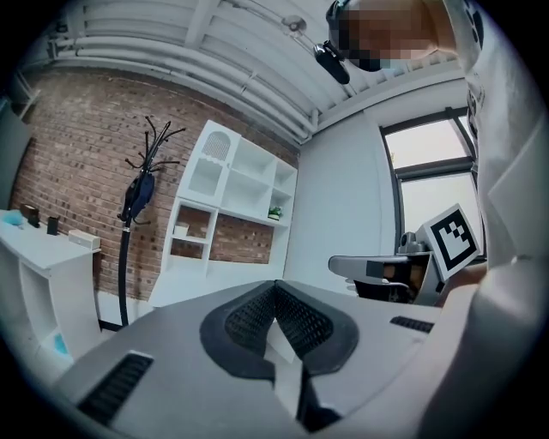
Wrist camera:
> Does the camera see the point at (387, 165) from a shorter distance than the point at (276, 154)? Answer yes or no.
yes
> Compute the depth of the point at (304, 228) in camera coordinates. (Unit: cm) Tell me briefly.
That's 163 centimetres.
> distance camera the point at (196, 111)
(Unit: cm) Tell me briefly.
109 centimetres from the camera.
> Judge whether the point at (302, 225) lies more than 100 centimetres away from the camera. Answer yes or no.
yes
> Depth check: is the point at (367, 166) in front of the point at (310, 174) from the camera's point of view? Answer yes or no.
yes
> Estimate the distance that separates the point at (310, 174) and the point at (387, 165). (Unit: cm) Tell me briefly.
98 centimetres
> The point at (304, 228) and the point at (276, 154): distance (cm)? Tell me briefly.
Best guess: 108 centimetres.
